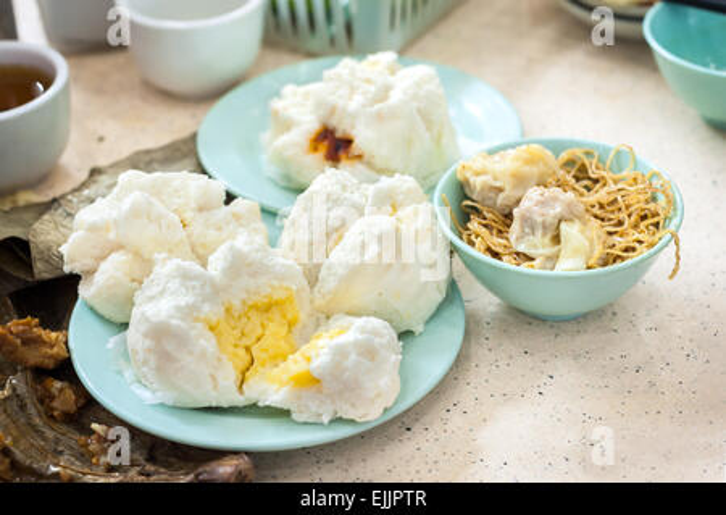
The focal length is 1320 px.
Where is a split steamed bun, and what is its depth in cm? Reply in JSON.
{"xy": [150, 233], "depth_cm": 61.6}
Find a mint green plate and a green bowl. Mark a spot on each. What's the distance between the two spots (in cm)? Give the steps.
Mint green plate: at (257, 418), depth ≈ 57.6 cm
Green bowl: at (550, 283), depth ≈ 59.7 cm
Gap in the image plane ≈ 14.3 cm
Depth gap = 59.7 - 57.6 = 2.1 cm
Straight-line distance = √(gap in the image plane² + depth gap²) = √(14.3² + 2.1²) = 14.5 cm
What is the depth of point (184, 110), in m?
0.818
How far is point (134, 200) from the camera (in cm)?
61.3
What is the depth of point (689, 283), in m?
0.663
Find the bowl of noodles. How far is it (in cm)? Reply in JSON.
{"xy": [557, 223], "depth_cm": 61.1}
